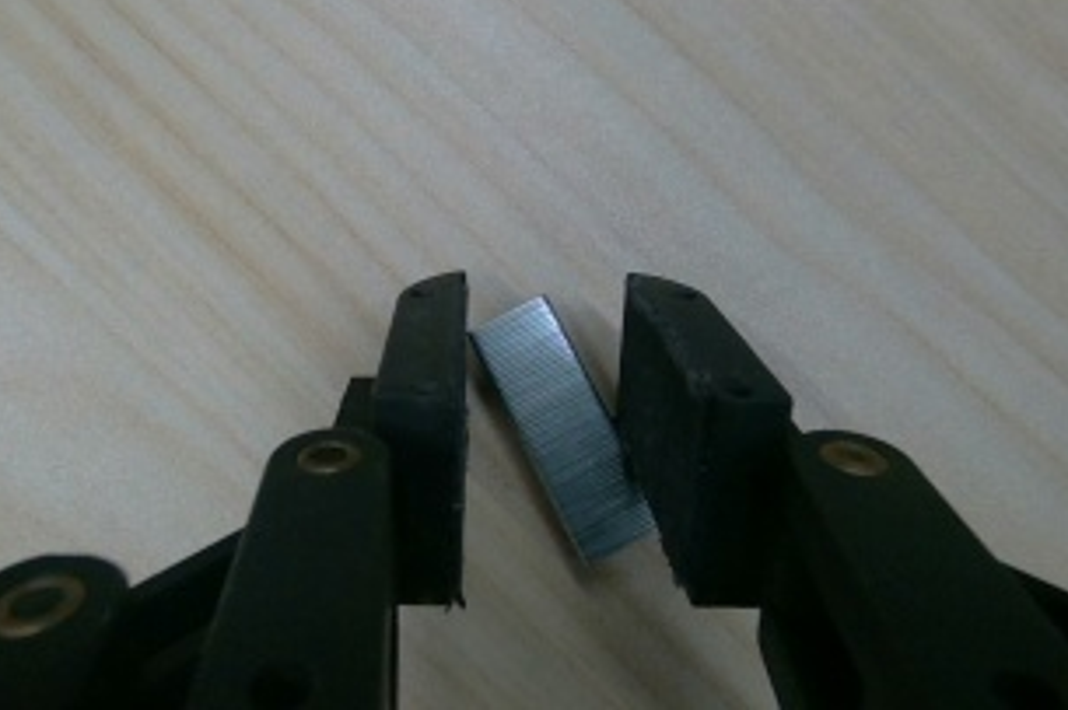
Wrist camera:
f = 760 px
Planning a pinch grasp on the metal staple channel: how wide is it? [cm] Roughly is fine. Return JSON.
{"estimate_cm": 1}
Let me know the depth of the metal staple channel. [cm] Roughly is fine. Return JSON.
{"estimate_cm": 9}
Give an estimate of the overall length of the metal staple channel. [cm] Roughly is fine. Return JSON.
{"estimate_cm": 3}
